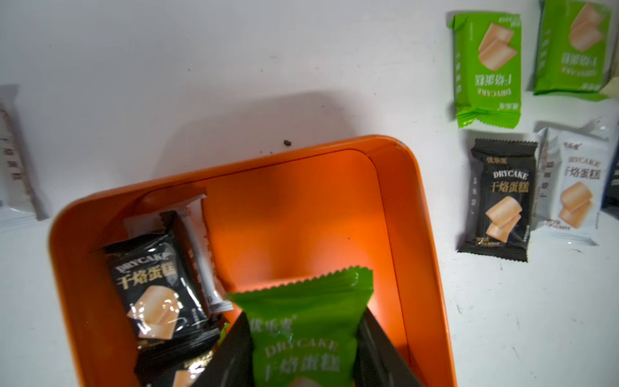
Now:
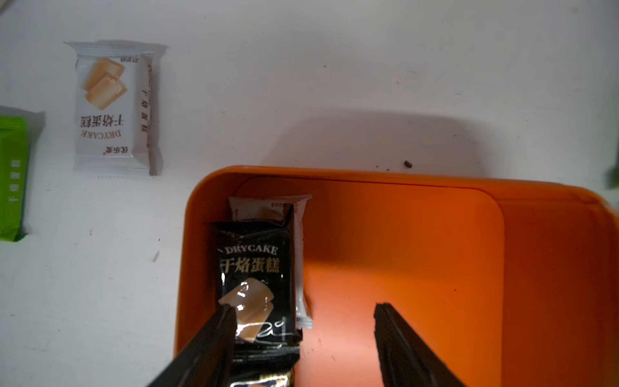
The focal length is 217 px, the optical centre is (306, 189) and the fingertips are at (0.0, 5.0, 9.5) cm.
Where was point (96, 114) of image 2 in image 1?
out of view
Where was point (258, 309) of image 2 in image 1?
[166, 310]
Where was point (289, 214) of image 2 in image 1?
[170, 221]
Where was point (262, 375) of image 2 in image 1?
[186, 362]
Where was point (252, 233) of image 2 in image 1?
[136, 248]
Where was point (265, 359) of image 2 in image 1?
[190, 348]
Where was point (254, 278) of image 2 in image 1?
[154, 285]
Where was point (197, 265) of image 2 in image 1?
[95, 292]
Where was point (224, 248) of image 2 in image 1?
[116, 268]
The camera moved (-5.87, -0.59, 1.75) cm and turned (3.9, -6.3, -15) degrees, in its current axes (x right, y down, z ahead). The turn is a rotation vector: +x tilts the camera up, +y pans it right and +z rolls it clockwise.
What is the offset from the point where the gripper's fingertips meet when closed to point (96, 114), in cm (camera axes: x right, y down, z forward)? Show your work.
Same point in image 1: out of view, so can't triangulate
Estimated depth: about 14.4 cm
Right of the camera: about -14.0 cm
Down from the camera: about -4.7 cm
Offset = (right, down, depth) - fingertips = (-14.0, -4.7, 14.4) - (0.0, 5.0, 9.5) = (-14.0, -9.7, 4.9) cm
Between the fingers? no
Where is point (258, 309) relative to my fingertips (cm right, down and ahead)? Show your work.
Same point in image 1: (166, 310)
Lens distortion: small
Without the rotation = (166, 310) rotated by (-3.9, 6.3, 15) degrees = (167, 284)
Shift in x = 167 - 258 = -91 px
Pixels from centre = 167 - 306 = -139 px
Depth = (focal length * move right - pixels from centre * move ahead) / shift = (217 * (-5.87) - (-139) * 1.75) / (-91) = (-1273.79 - (-243.25)) / (-91) = -1030.54 / (-91) = 11.3 cm
Right of the camera: about -2.5 cm
Down from the camera: about 5.8 cm
Offset = (right, down, depth) - fingertips = (-2.5, 5.8, 11.3) - (0.0, 5.0, 9.5) = (-2.5, 0.8, 1.8) cm
Between the fingers? maybe
